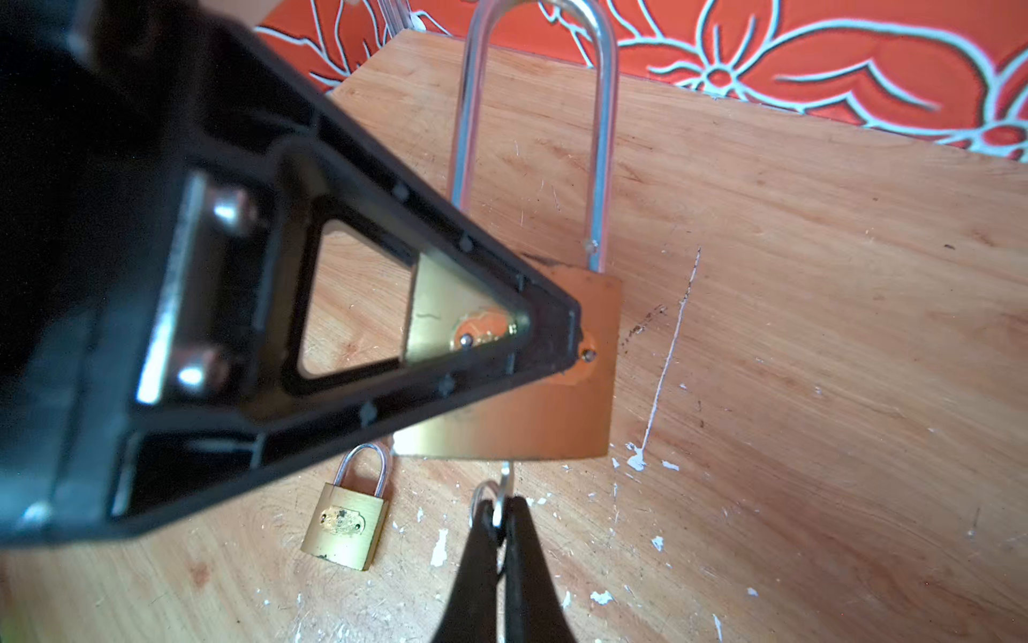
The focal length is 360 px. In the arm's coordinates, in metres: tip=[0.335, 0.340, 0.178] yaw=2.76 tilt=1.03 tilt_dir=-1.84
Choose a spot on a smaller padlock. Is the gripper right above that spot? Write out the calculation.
Smaller padlock: at (344, 530)
Going straight down, the gripper lands at: (547, 534)
Gap right in the image: about -0.131 m
Gap up in the image: about 0.004 m
Image right, in the arm's axes = (cos(yaw), sin(yaw)) = (cos(2.76), sin(2.76)) = (-0.928, 0.372)
Image up, in the arm's axes = (-sin(yaw), cos(yaw)) = (-0.372, -0.928)
Move = gap right * image right + gap up * image up = -0.131 * (-0.928, 0.372) + 0.004 * (-0.372, -0.928) = (0.120, -0.052) m
New position = tip + move = (0.335, 0.340) + (0.120, -0.052) = (0.455, 0.288) m
Distance to move = sqrt(0.120^2 + (-0.052)^2) = 0.131 m
Lined up (within 0.02 m)? 0.131 >= 0.02, so no
